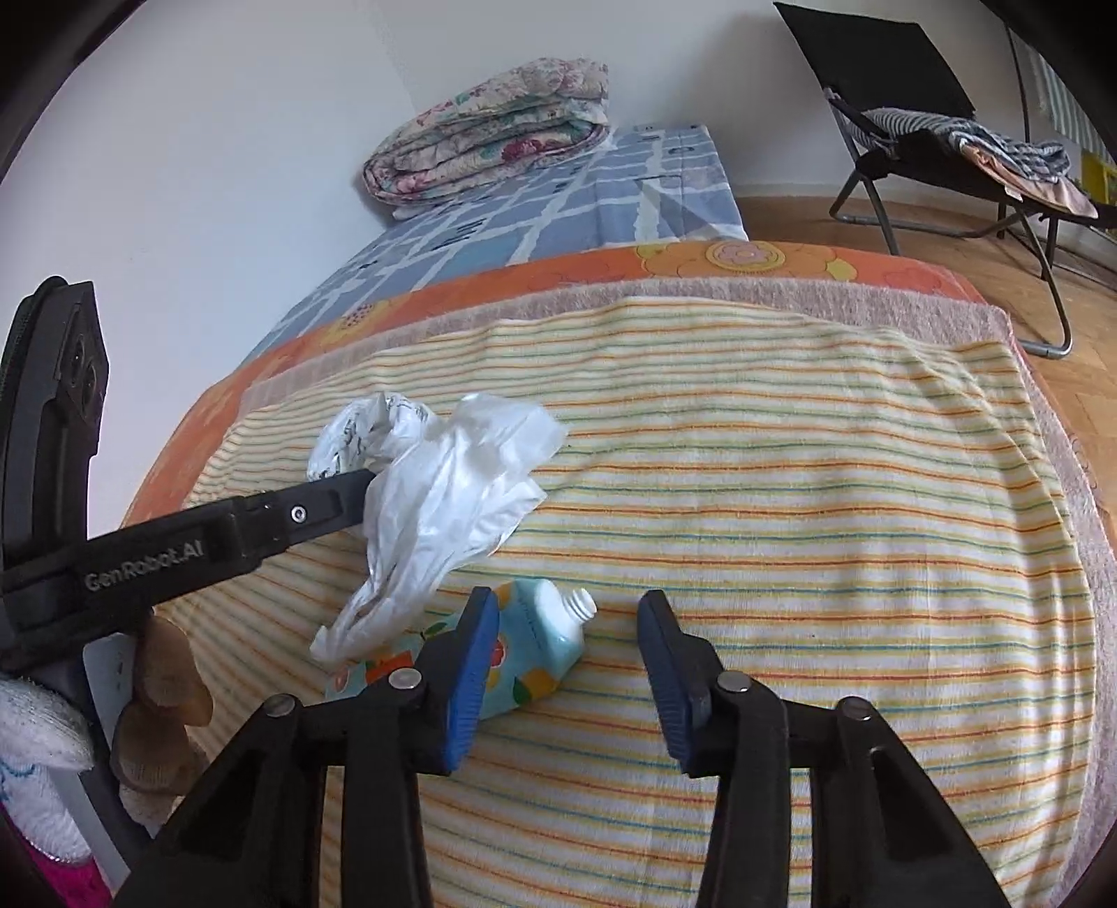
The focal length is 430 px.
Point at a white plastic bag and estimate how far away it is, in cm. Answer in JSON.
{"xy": [444, 506], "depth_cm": 11.6}
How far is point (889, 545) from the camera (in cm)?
10.6
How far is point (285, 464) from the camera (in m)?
0.243
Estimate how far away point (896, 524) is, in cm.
10.9
